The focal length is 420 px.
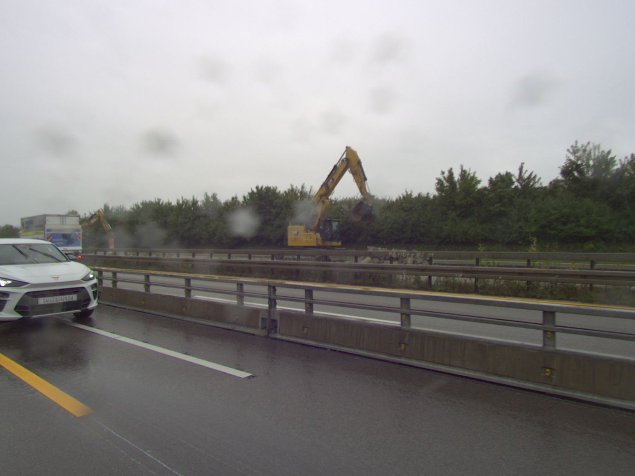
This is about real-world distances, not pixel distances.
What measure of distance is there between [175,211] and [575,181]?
49316 mm

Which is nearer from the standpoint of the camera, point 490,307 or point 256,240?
point 490,307

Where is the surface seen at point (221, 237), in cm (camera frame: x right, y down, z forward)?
(-1258, -4, 5375)

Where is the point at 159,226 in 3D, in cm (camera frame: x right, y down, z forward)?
(-2528, -183, 6485)

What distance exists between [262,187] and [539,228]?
30742mm

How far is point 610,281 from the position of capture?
10095mm

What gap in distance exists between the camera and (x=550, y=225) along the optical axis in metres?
34.0

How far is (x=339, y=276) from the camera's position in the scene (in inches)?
604

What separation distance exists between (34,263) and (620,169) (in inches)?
1445

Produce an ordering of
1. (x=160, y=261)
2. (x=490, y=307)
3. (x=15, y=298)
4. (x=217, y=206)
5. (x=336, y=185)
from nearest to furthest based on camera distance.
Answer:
(x=15, y=298), (x=490, y=307), (x=160, y=261), (x=336, y=185), (x=217, y=206)

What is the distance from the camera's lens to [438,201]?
40234mm

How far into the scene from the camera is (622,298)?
34.2 feet

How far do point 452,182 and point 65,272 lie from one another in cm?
3604

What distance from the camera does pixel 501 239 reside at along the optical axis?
35698 mm

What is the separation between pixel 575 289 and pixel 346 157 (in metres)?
21.2

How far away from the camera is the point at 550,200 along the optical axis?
113 feet

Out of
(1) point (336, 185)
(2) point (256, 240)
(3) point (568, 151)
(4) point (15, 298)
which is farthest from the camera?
(2) point (256, 240)

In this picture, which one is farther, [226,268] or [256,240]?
[256,240]

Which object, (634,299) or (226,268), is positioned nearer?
(634,299)

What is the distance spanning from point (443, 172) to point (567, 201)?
33.4 feet

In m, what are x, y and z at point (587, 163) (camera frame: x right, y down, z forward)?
(20.92, -5.68, 34.26)

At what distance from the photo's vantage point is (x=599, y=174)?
32240 millimetres

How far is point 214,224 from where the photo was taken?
56.9 meters
